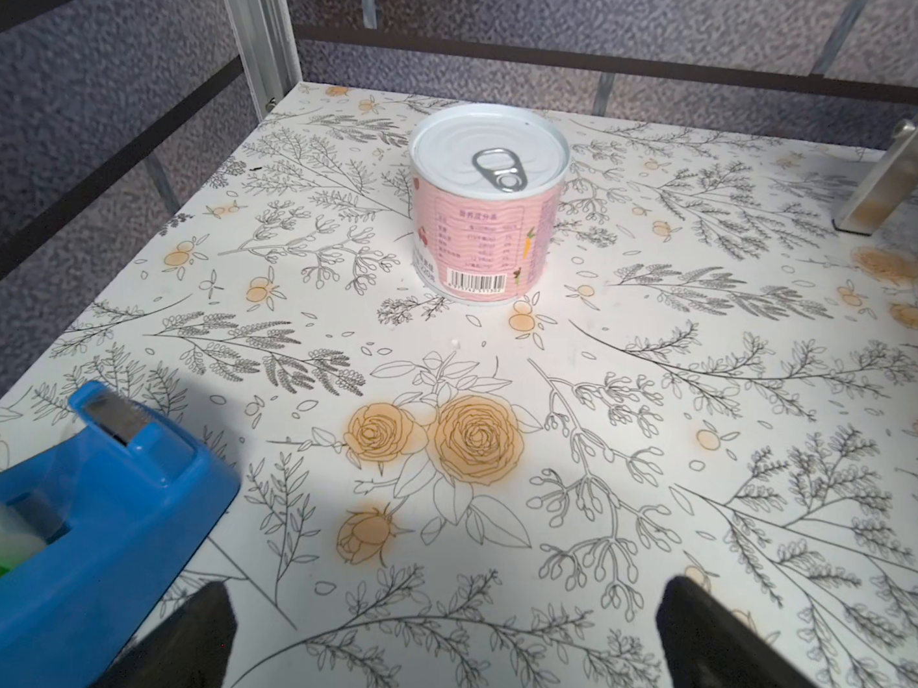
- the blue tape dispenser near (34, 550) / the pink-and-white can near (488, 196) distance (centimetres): 18.2
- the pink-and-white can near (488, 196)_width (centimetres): 6.6
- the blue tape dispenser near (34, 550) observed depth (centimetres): 12.0
